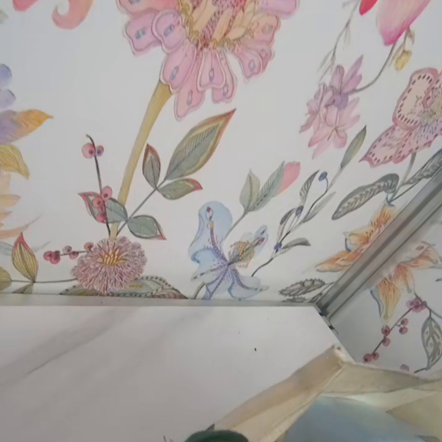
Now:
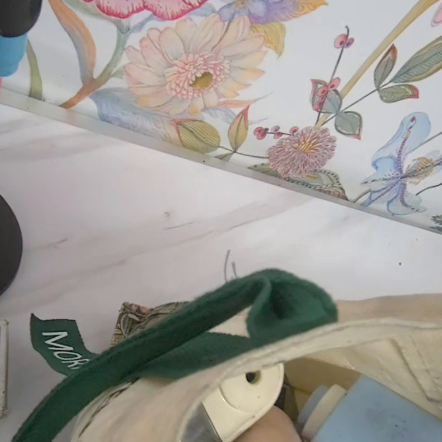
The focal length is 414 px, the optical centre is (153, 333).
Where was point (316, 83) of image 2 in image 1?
[86, 196]
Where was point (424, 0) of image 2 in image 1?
[156, 98]
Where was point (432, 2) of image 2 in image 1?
[165, 98]
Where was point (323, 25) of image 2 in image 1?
[59, 138]
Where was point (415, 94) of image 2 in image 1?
[197, 186]
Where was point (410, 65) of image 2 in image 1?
[177, 161]
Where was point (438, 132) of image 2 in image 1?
[240, 215]
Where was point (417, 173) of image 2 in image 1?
[242, 257]
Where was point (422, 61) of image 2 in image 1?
[187, 155]
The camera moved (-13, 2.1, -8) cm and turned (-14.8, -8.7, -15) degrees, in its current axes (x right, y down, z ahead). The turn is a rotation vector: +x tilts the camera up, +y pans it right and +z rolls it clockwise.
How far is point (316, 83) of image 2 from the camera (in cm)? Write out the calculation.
Same point in image 1: (86, 196)
Lens distortion: small, but non-square pixels can throw off triangulation
Depth by eye ≈ 42.9 cm
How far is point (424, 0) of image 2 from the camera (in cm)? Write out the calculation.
Same point in image 1: (156, 98)
Lens distortion: small, but non-square pixels can throw off triangulation
Depth by eye ≈ 36.5 cm
